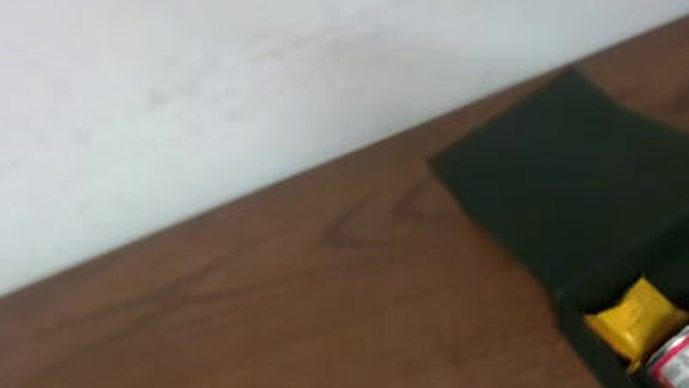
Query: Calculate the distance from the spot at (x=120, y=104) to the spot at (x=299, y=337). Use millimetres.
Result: 311 mm
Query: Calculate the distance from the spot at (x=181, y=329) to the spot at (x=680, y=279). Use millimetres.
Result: 517 mm
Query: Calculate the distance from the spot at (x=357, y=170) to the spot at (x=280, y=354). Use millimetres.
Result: 232 mm
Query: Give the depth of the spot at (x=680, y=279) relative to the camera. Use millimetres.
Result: 498 mm
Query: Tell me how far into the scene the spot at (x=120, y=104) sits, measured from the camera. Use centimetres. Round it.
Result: 64 cm
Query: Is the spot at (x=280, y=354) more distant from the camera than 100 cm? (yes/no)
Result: no
